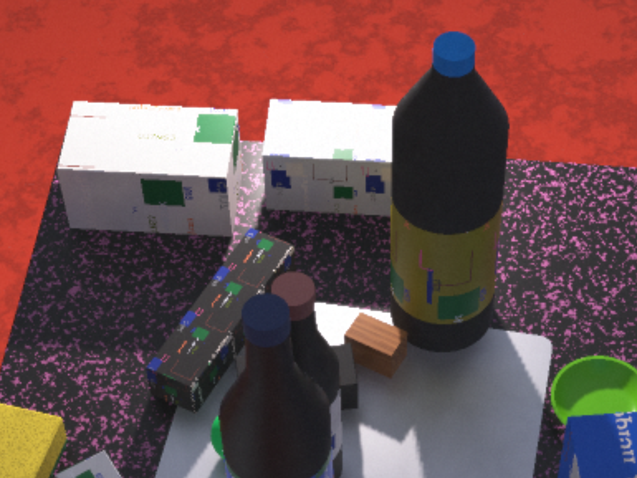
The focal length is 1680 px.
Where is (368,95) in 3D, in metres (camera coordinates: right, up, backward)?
(0.076, 0.220, -2.576)

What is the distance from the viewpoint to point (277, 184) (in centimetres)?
148.1

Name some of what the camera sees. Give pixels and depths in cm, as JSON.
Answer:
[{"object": "bowl", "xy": [599, 387], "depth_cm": 137.0}, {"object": "block", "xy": [376, 344], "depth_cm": 136.9}]

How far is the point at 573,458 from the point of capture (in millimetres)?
1207

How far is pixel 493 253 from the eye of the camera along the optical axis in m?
1.335

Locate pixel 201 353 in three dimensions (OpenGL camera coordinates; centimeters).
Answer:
(-9.5, -9.2, -136.3)

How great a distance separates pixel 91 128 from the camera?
57.84 inches

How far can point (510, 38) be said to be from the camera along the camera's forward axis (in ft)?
8.687

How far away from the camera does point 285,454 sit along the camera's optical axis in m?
1.119

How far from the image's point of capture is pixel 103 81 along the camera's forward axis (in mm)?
2607

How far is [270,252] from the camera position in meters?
1.428
